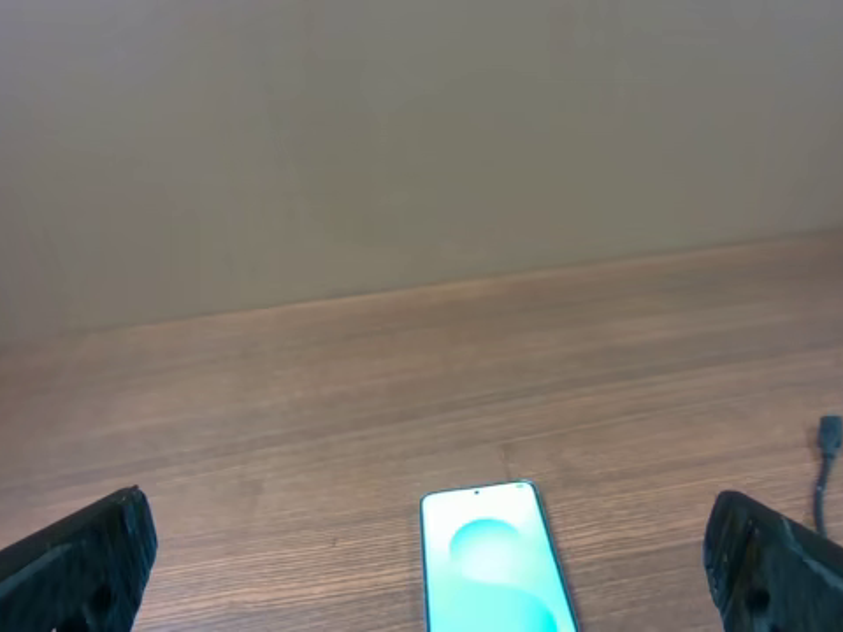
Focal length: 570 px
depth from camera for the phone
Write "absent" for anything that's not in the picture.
About 11.7 inches
